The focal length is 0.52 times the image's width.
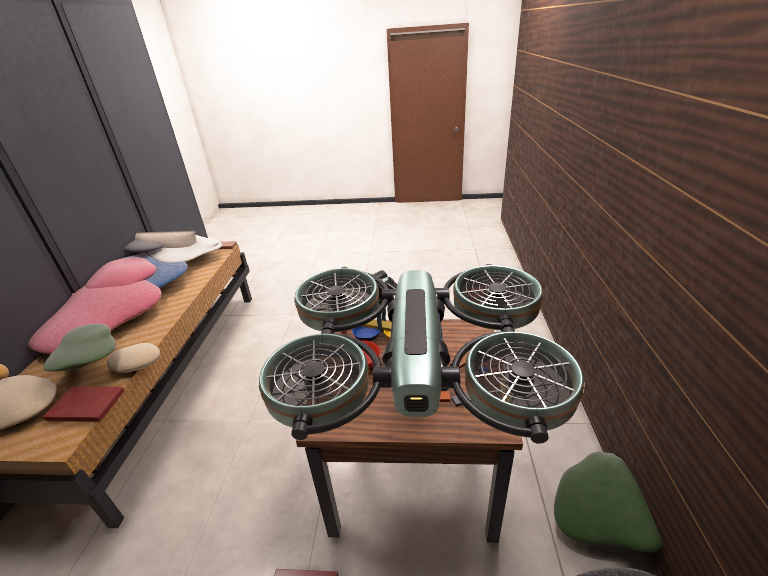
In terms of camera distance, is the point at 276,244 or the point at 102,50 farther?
the point at 276,244

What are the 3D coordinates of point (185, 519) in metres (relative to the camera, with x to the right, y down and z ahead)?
(-1.079, 1.259, 2.234)

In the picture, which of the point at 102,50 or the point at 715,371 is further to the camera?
the point at 102,50

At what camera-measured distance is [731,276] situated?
4.588ft

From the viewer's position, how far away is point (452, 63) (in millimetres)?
4977

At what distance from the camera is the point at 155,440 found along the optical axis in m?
2.689

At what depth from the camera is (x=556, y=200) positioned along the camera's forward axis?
3.144 metres

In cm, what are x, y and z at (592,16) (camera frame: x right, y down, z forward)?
(124.2, -161.7, 244.8)

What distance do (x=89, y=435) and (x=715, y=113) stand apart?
300.4 cm

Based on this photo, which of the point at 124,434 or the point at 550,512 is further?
the point at 124,434

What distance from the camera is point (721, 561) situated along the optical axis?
147.1 cm

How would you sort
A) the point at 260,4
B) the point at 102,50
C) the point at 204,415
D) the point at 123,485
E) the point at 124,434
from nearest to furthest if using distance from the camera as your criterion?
the point at 124,434 → the point at 123,485 → the point at 204,415 → the point at 102,50 → the point at 260,4

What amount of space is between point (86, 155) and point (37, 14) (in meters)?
0.850

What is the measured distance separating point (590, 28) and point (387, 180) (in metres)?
3.625

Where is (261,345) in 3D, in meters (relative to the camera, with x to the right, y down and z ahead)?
(-1.025, 0.481, 3.440)

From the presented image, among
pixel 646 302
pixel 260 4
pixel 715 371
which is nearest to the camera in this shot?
pixel 715 371

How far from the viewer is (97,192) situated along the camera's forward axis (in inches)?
119.48

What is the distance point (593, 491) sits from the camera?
2.062m

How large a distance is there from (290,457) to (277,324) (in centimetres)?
140.9

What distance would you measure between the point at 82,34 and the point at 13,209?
144.4 cm

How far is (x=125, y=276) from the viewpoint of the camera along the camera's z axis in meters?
2.922

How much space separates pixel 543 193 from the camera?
3.465 meters

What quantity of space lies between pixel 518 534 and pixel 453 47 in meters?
4.978
